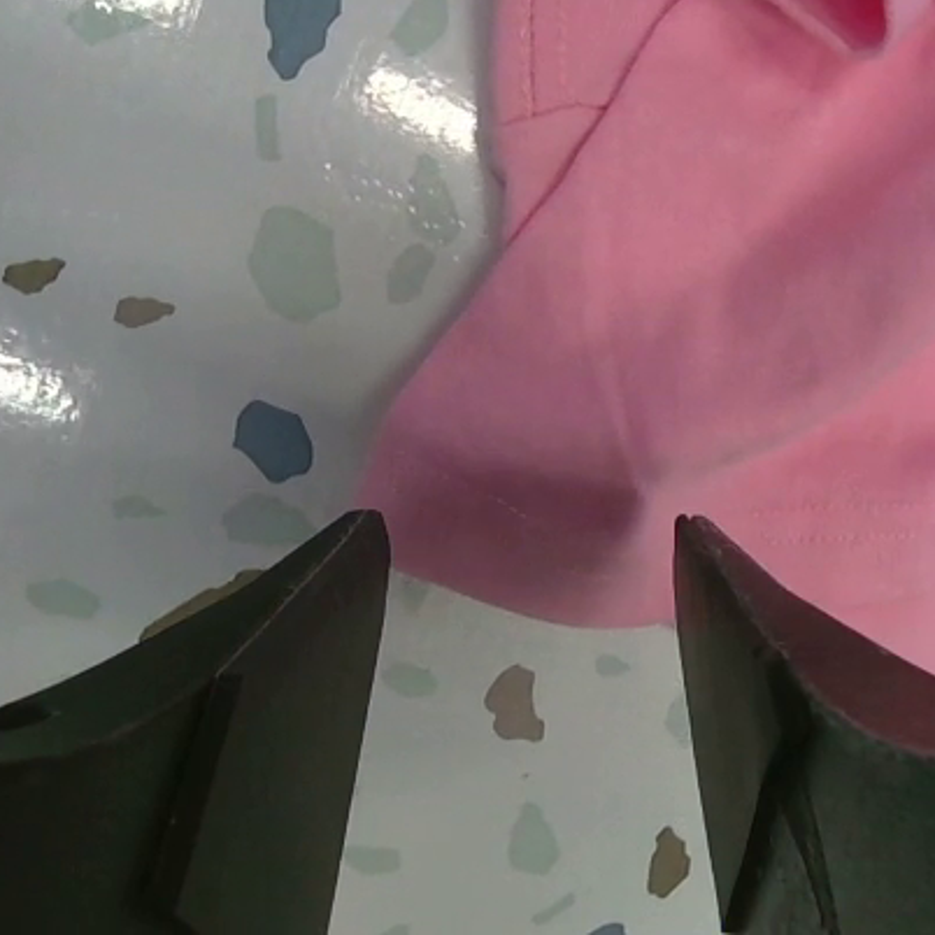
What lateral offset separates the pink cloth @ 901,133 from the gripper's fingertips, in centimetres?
It's 7.0 centimetres right.
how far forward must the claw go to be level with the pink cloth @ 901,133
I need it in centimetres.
The pink cloth @ 901,133 is 6.9 centimetres ahead.
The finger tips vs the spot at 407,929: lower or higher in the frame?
In the frame, the finger tips appear higher than the spot at 407,929.
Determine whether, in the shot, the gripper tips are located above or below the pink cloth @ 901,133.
The gripper tips appear below the pink cloth @ 901,133 in the shot.
